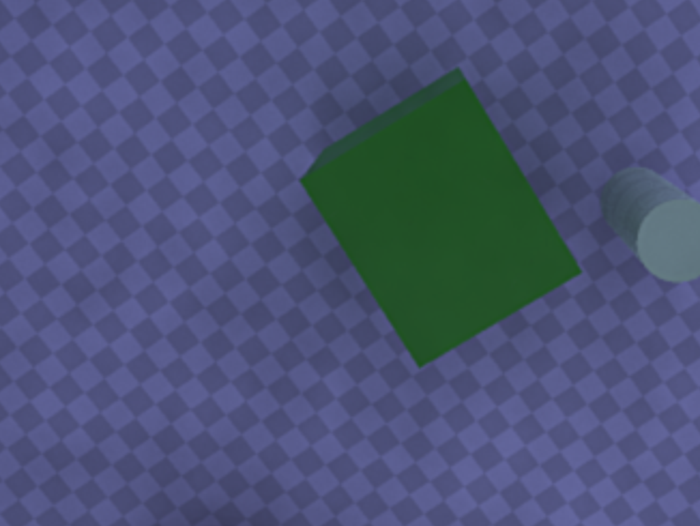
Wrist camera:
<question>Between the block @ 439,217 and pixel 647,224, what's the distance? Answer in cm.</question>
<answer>approximately 6.2 cm</answer>
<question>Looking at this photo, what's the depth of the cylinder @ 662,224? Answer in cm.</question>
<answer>approximately 32.8 cm</answer>
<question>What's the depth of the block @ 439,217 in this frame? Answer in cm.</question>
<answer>approximately 32.6 cm</answer>
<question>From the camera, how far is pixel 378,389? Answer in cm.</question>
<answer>approximately 42.1 cm</answer>
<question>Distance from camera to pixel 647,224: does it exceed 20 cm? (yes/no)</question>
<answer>yes</answer>
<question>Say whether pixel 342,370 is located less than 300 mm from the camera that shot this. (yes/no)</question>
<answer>no</answer>
